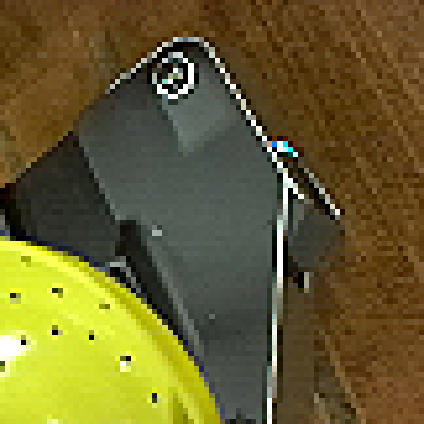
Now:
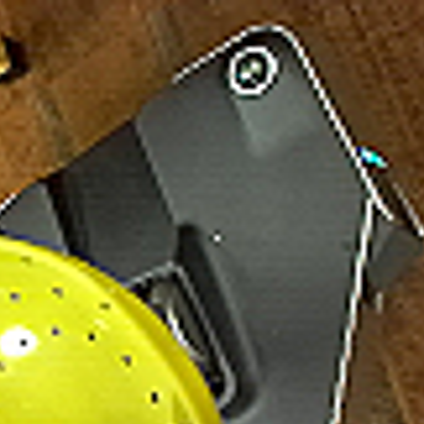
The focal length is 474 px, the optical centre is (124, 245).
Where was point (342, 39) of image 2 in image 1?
[261, 53]
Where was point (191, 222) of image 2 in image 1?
[131, 218]
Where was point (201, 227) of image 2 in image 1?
[141, 222]
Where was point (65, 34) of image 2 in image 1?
[13, 60]
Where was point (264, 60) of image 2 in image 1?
[184, 65]
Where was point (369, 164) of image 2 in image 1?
[281, 155]
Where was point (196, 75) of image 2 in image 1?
[127, 85]
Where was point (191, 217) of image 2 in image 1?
[131, 213]
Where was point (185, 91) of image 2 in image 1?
[118, 100]
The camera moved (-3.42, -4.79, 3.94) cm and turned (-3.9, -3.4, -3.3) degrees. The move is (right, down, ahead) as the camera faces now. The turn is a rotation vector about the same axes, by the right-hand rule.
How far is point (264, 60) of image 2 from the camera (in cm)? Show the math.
Match in image 1: (184, 65)
Lens distortion: small
Without the rotation = (184, 65) rotated by (3.9, 3.4, 3.3) degrees = (227, 30)
Disparity in x = 227 − 264 = -37 px
Pixels from centre = 227 − 124 = 103 px
Depth = (focal length × move right − pixels from centre × move ahead) / disparity = (474 × (-3.42) − 103 × 3.94) / (-37) = (-1621.08 − 405.82) / (-37) = -2026.9 / (-37) = 54.8 cm
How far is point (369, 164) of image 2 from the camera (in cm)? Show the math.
Match in image 1: (281, 155)
Lens distortion: small
Without the rotation = (281, 155) rotated by (3.9, 3.4, 3.3) degrees = (322, 129)
Disparity in x = 322 − 369 = -47 px
Pixels from centre = 322 − 124 = 198 px
Depth = (focal length × move right − pixels from centre × move ahead) / disparity = (474 × (-3.42) − 198 × 3.94) / (-47) = (-1621.08 − 780.12) / (-47) = -2401.2 / (-47) = 51.1 cm
